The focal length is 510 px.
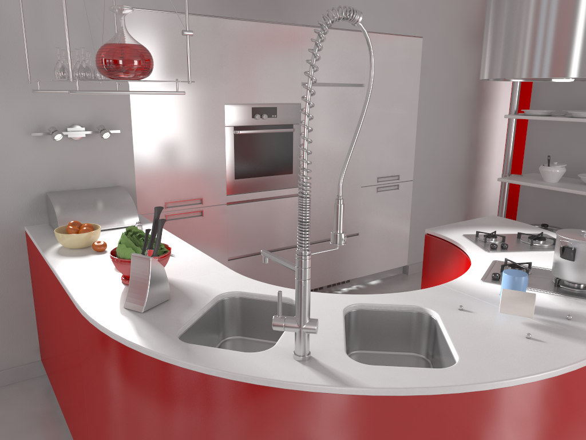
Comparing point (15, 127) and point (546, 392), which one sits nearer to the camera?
point (546, 392)

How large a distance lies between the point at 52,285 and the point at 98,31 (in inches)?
55.7

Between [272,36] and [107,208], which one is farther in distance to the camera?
[272,36]

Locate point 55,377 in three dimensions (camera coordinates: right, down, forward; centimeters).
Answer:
(-117, 77, 249)

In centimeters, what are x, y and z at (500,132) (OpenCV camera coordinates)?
(203, -86, 496)

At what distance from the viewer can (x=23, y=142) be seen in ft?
8.64

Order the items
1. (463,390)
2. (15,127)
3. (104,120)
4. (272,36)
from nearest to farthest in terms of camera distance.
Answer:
(463,390)
(15,127)
(104,120)
(272,36)

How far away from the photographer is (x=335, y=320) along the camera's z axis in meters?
1.64

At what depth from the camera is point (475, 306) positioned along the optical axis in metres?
1.76

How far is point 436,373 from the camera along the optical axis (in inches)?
52.4

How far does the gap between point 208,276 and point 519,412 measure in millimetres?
1187

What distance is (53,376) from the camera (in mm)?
2538

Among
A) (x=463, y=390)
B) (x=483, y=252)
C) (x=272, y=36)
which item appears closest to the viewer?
(x=463, y=390)

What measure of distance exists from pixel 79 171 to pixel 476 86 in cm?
350

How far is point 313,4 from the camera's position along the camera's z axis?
3456 mm

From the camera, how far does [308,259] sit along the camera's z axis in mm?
1322

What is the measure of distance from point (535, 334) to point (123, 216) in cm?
205

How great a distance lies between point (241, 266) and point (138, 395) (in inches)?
81.0

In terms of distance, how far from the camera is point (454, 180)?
471 centimetres

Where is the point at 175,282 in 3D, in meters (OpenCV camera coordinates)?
(-0.45, 0.24, 1.95)

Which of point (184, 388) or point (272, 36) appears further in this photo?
point (272, 36)

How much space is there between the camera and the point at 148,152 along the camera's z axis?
3.02 metres

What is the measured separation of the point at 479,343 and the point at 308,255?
1.97 ft
